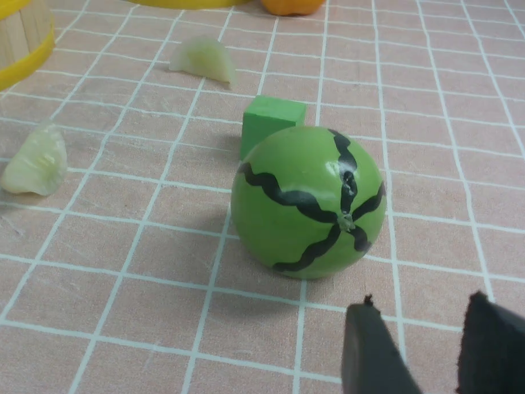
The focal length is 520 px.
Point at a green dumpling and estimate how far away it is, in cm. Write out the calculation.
Pixel: (37, 163)
Endpoints: (19, 149), (62, 182)
Size in the image = sqrt((62 - 19)**2 + (182 - 149)**2) = 54 px
Real size ~ 3.3 cm
Depth = focal length * real size / size in the image = 520 * 3.3 / 54 = 31.8 cm
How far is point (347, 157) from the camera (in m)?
0.239
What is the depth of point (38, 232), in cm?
30.1
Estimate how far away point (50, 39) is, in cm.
45.6
